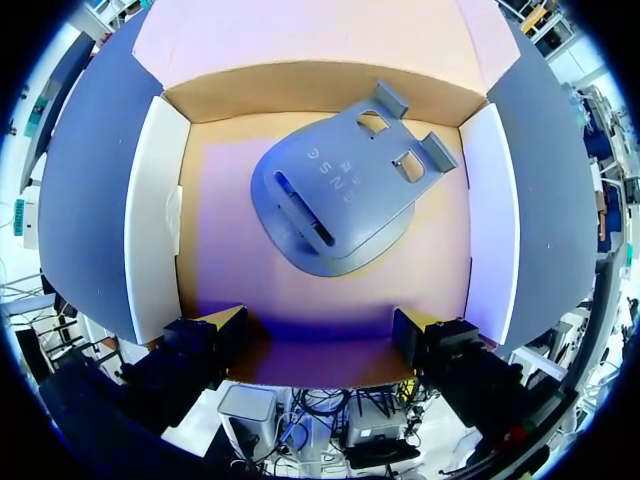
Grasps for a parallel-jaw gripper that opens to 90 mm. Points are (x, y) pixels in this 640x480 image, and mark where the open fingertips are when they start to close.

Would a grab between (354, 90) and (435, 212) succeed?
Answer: No

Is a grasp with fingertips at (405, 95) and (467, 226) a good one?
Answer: No

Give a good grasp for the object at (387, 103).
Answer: [[327, 113], [388, 263]]

